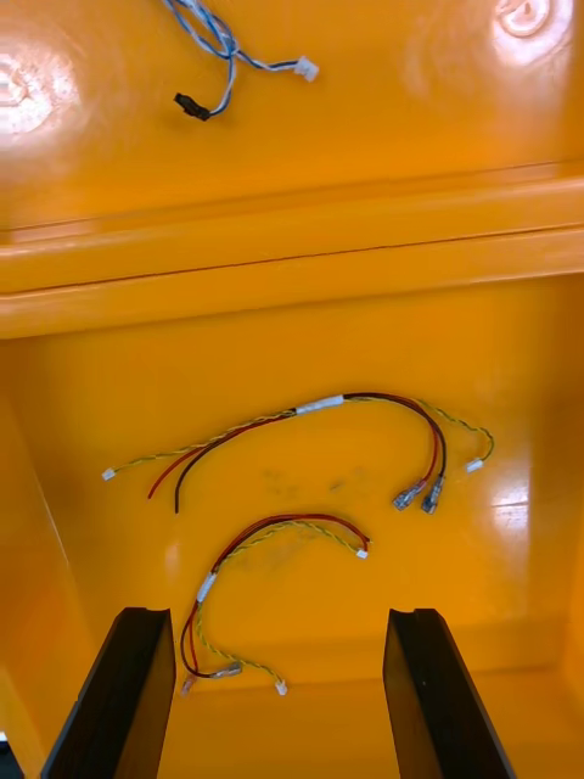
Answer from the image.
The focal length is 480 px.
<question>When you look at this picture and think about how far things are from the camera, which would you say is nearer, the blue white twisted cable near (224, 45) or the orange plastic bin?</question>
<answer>The orange plastic bin is closer to the camera.</answer>
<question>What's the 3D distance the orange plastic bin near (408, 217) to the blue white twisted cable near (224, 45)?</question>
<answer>My estimate is 10.4 cm.</answer>
